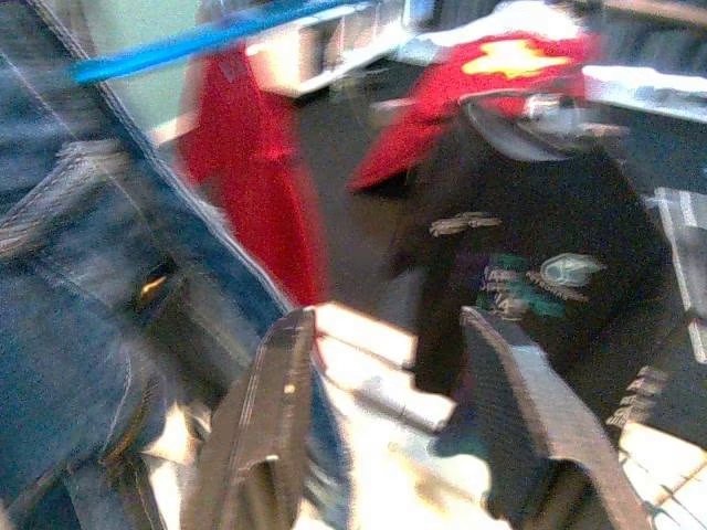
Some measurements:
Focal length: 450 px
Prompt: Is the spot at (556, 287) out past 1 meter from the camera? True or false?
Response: false

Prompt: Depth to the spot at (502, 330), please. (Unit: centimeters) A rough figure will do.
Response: 10 centimeters

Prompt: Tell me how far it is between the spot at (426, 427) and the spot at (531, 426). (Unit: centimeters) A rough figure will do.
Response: 97 centimeters

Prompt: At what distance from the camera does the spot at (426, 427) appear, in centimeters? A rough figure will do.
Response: 97 centimeters

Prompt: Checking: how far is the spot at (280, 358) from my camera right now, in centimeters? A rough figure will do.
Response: 9 centimeters

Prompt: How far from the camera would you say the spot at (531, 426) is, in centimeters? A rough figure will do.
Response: 7 centimeters

